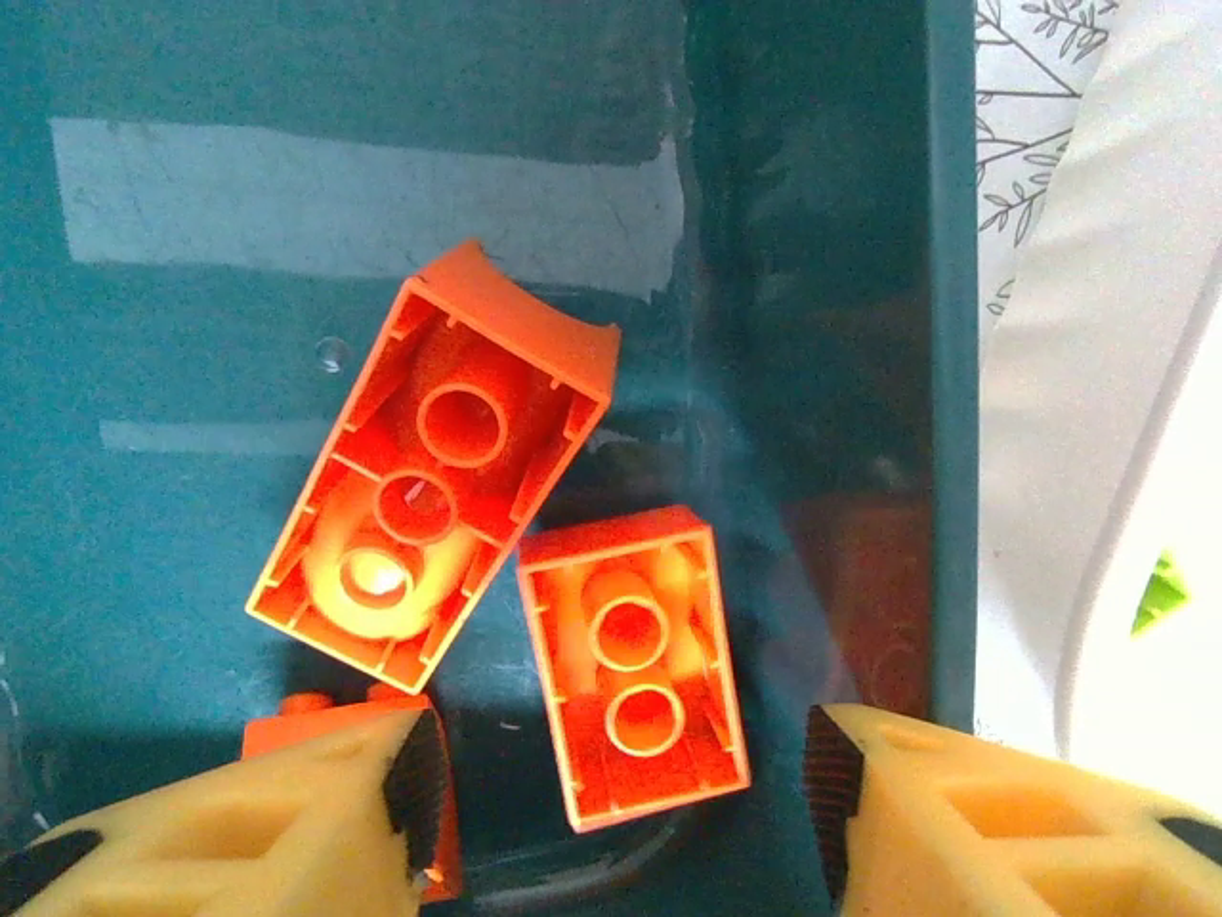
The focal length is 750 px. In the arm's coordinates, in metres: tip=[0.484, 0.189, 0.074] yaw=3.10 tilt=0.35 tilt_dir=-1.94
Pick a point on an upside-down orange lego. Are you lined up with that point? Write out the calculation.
Upside-down orange lego: pixel (634, 665)
Going straight down, the gripper lands at: (600, 648)
Offset right in the picture ≈ 0.006 m
Offset up in the picture ≈ -0.003 m
Picture right, in the arm's axes = (cos(yaw), sin(yaw)) = (cos(3.10), sin(3.10)) = (-0.999, 0.042)
Picture up, in the arm's axes = (-sin(yaw), cos(yaw)) = (-0.042, -0.999)
Move = offset right * picture right + offset up * picture up = 0.006 * (-0.999, 0.042) + (-0.003) * (-0.042, -0.999) = (-0.006, 0.003) m
New position = tip + move = (0.484, 0.189) + (-0.006, 0.003) = (0.478, 0.192) m
Distance to move = sqrt((-0.006)^2 + 0.003^2) = 0.007 m
Lined up (within 0.02 m)? 0.007 < 0.02, so yes
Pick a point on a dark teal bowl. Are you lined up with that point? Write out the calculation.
Dark teal bowl: pixel (821, 230)
Going straight down, the gripper lands at: (600, 648)
Offset right in the picture ≈ 0.031 m
Offset up in the picture ≈ 0.065 m
Picture right, in the arm's axes = (cos(yaw), sin(yaw)) = (cos(3.10), sin(3.10)) = (-0.999, 0.042)
Picture up, in the arm's axes = (-sin(yaw), cos(yaw)) = (-0.042, -0.999)
Move = offset right * picture right + offset up * picture up = 0.031 * (-0.999, 0.042) + 0.065 * (-0.042, -0.999) = (-0.034, -0.064) m
New position = tip + move = (0.484, 0.189) + (-0.034, -0.064) = (0.450, 0.125) m
Distance to move = sqrt((-0.034)^2 + (-0.064)^2) = 0.072 m
Lined up (within 0.02 m)? 0.072 >= 0.02, so no
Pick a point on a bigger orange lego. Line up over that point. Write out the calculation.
Bigger orange lego: pixel (436, 512)
Going straight down, the gripper lands at: (600, 648)
Offset right in the picture ≈ -0.026 m
Offset up in the picture ≈ 0.025 m
Picture right, in the arm's axes = (cos(yaw), sin(yaw)) = (cos(3.10), sin(3.10)) = (-0.999, 0.042)
Picture up, in the arm's axes = (-sin(yaw), cos(yaw)) = (-0.042, -0.999)
Move = offset right * picture right + offset up * picture up = -0.026 * (-0.999, 0.042) + 0.025 * (-0.042, -0.999) = (0.025, -0.026) m
New position = tip + move = (0.484, 0.189) + (0.025, -0.026) = (0.509, 0.163) m
Distance to move = sqrt(0.025^2 + (-0.026)^2) = 0.036 m
Lined up already (within 0.02 m)? 0.036 >= 0.02, so no
